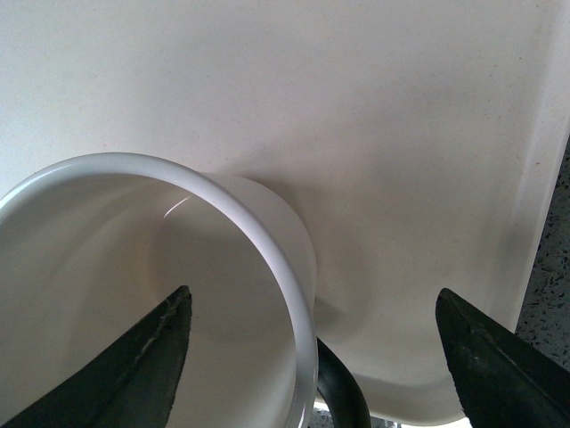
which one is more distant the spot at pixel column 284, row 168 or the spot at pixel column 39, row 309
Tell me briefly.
The spot at pixel column 284, row 168, I'd say.
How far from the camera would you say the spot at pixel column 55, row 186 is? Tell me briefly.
Maybe 8.3 cm.
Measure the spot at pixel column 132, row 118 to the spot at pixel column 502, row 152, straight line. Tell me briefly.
Looks like 16.4 cm.
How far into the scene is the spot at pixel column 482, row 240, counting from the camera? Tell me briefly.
Roughly 15.0 cm.
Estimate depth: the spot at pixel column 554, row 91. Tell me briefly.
That's 13.9 cm.
